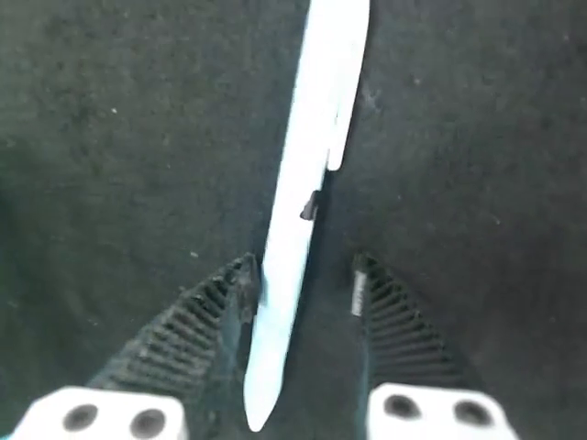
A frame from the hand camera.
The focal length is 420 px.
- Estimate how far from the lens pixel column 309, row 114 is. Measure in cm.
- 10 cm
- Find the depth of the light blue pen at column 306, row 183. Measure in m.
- 0.11 m
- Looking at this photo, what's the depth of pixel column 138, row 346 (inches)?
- 4 in
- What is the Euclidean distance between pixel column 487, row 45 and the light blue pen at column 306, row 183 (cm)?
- 6 cm
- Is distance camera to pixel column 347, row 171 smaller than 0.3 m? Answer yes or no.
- yes
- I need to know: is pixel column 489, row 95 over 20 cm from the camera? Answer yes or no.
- no
